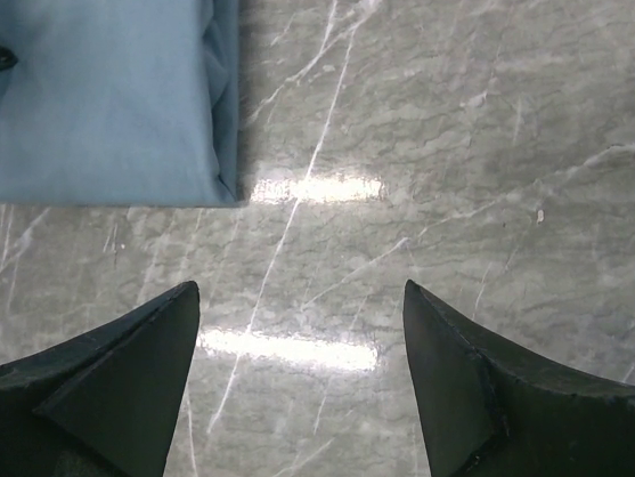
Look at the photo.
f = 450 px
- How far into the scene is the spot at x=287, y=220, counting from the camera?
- About 13.2 inches.
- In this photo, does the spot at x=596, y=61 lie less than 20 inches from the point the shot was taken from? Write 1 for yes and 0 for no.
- 1
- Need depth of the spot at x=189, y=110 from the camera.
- About 13.2 inches.
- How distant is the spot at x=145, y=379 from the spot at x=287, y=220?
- About 9.3 inches.
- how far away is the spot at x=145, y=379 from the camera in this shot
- About 4.1 inches.
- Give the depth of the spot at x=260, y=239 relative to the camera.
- About 13.5 inches.
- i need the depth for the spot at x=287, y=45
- About 13.1 inches.
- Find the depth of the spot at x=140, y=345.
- About 3.9 inches.
